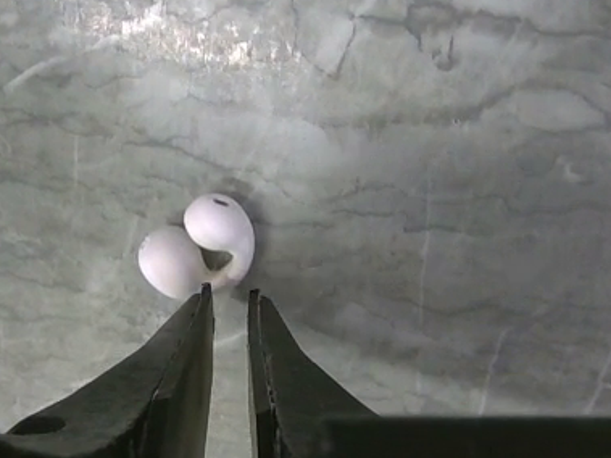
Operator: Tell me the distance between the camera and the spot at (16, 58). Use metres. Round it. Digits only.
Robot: 0.14
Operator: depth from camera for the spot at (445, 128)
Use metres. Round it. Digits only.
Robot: 0.13
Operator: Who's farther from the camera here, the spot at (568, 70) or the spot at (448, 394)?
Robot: spot at (448, 394)
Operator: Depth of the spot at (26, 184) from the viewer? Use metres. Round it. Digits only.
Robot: 0.16
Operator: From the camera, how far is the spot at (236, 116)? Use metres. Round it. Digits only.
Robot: 0.13
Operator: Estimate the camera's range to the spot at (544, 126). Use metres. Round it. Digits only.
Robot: 0.12
